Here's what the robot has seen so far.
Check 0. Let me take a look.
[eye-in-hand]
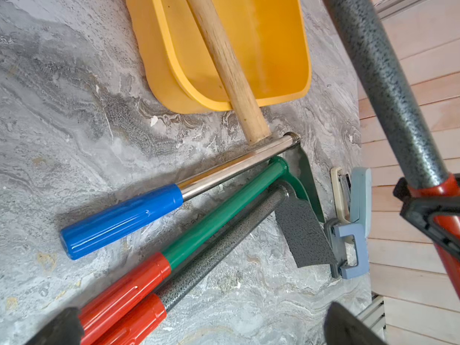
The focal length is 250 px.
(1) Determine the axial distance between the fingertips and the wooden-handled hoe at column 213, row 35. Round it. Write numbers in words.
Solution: Nineteen centimetres.
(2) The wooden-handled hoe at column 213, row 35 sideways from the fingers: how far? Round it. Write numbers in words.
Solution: Right one centimetre.
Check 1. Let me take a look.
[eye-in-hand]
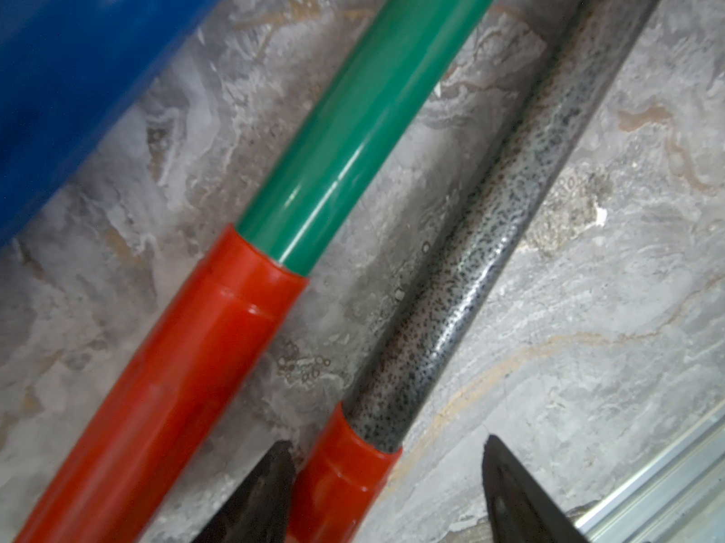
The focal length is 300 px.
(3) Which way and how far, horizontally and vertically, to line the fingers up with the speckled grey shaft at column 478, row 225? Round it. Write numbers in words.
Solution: Right three centimetres, up six centimetres.
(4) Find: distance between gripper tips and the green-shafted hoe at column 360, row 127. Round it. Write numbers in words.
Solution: Nine centimetres.
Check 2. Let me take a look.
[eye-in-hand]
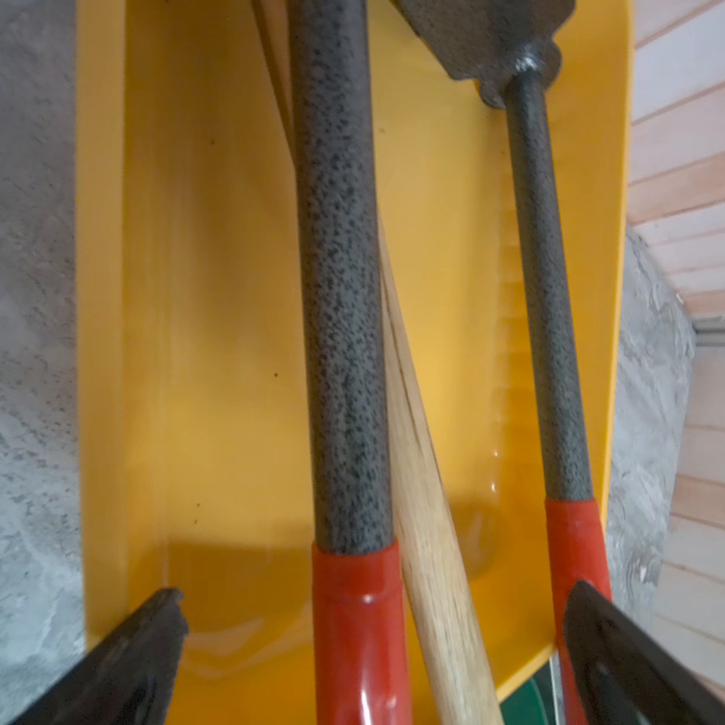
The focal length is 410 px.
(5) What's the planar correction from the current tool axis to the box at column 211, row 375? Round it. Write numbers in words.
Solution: Left six centimetres, up one centimetre.
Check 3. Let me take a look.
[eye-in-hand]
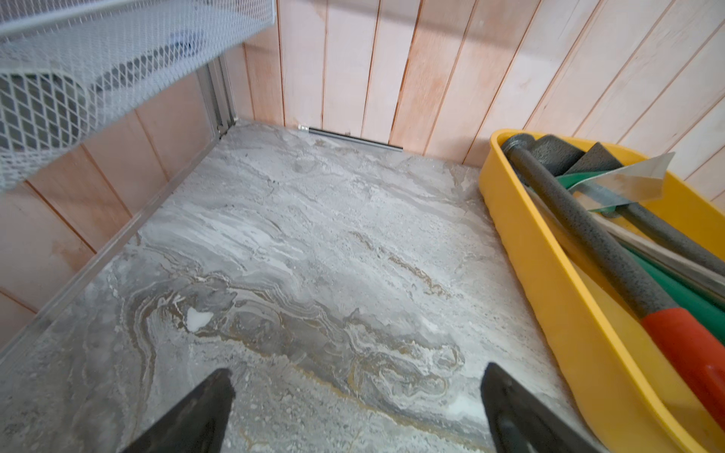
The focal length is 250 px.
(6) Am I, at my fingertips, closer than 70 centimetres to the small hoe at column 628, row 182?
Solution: Yes.
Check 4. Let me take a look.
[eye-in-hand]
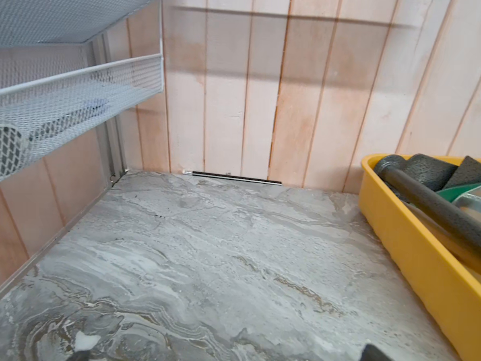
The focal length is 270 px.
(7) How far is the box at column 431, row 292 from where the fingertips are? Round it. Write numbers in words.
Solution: Twenty-four centimetres.
